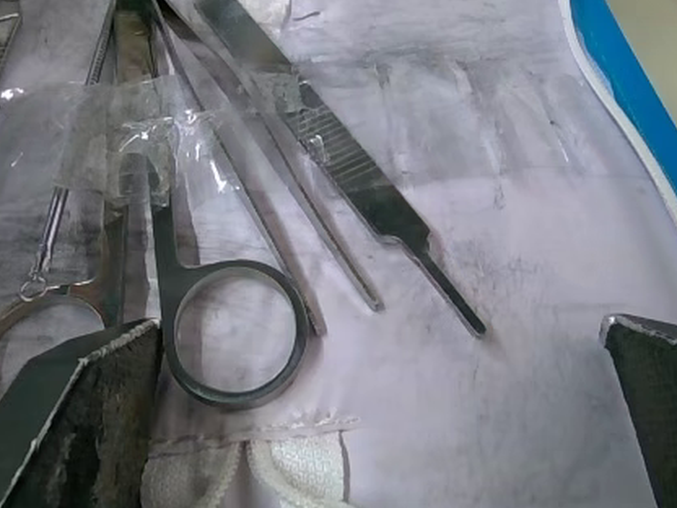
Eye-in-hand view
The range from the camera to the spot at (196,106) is 4.8 in.
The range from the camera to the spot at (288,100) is 4.8 in.
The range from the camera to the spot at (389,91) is 4.9 in.
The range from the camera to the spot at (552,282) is 3.8 in.
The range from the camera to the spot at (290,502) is 3.1 in.
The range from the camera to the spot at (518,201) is 4.2 in.
